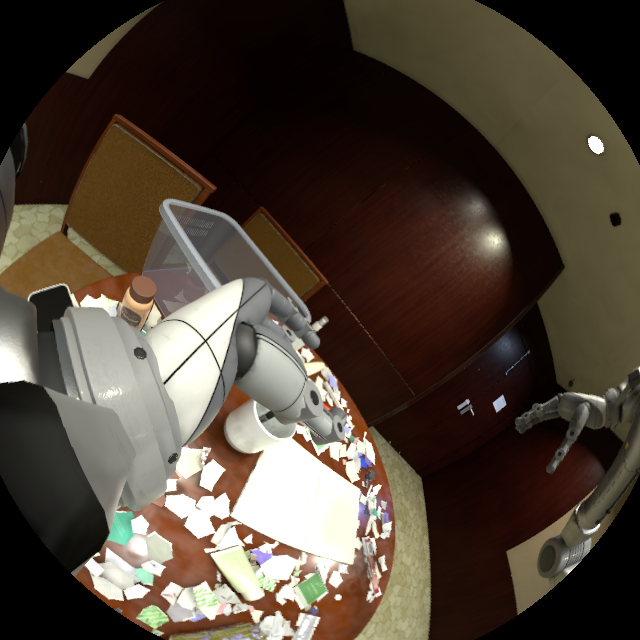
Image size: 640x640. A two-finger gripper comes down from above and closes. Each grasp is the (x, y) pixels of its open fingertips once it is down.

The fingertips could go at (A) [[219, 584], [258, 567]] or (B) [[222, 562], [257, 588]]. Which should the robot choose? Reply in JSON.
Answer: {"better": "A", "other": "slips"}

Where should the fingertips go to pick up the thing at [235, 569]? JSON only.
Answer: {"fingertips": [[217, 580], [255, 564]]}

